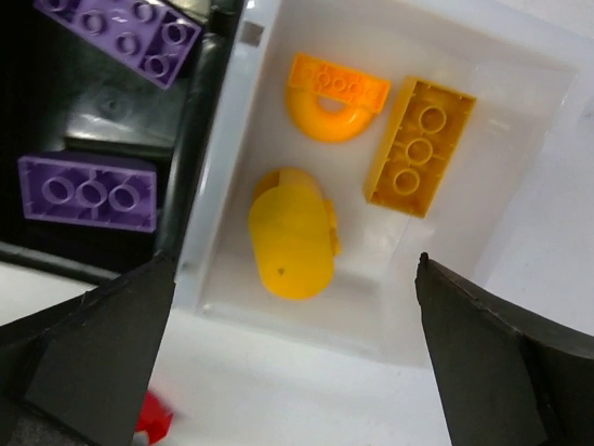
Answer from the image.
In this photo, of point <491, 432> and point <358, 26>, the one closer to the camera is point <491, 432>.
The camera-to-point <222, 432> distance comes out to 30.5 cm.
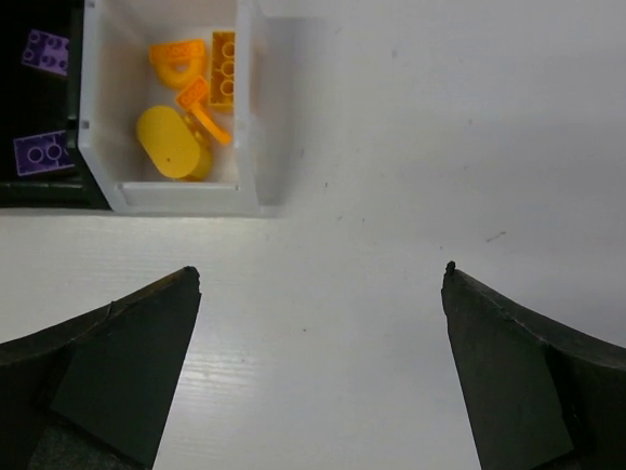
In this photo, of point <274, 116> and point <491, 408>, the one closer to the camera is point <491, 408>.
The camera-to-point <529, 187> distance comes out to 35.1 cm.
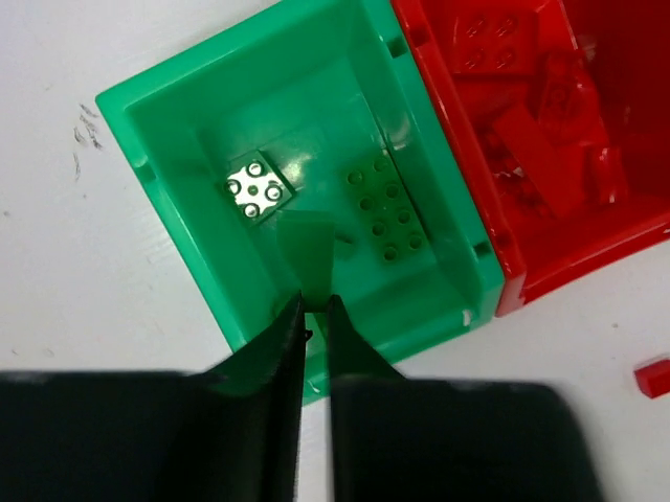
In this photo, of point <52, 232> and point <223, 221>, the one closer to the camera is point <223, 221>.
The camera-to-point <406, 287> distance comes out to 25.0 cm.
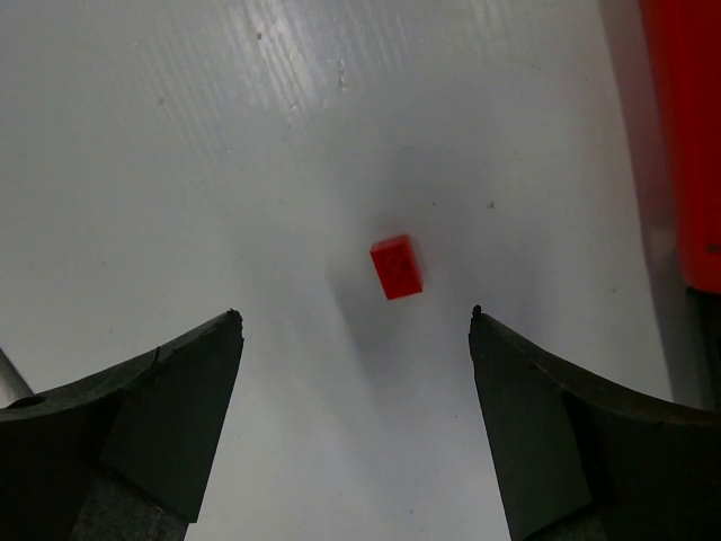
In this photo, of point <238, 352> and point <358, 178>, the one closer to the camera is point <238, 352>.
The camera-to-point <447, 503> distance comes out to 24.8 cm.
